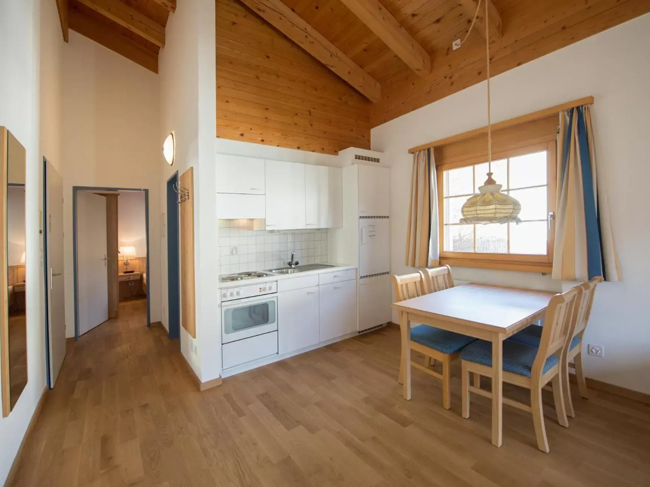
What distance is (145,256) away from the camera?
6256 mm

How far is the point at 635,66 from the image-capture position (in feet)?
7.74

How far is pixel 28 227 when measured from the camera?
6.87ft

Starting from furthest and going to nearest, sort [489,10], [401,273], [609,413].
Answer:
[401,273], [489,10], [609,413]

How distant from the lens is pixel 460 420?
2.19 meters

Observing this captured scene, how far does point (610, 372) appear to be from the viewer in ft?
8.32

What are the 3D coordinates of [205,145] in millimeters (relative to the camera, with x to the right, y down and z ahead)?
(-1032, -846, 2632)

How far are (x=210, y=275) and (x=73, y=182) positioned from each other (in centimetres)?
280

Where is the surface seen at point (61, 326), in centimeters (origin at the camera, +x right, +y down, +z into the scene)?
(-272, 86, 312)

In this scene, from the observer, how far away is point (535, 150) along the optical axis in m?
2.92

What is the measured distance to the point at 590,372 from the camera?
2633 millimetres

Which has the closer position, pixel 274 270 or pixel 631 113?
pixel 631 113

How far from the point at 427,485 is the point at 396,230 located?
9.70 ft

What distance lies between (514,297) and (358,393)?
1.53 meters

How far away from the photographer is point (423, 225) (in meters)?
3.67

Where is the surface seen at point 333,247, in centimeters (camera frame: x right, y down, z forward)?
(11, 5, 422)

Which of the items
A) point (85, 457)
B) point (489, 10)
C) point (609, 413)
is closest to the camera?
point (85, 457)

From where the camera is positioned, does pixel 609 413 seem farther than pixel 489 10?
No

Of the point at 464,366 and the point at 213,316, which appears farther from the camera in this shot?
the point at 213,316

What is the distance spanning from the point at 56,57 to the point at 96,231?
2.20 meters

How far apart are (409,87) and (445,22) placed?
810 mm

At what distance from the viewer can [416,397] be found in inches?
98.0

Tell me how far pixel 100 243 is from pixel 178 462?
3.79 m
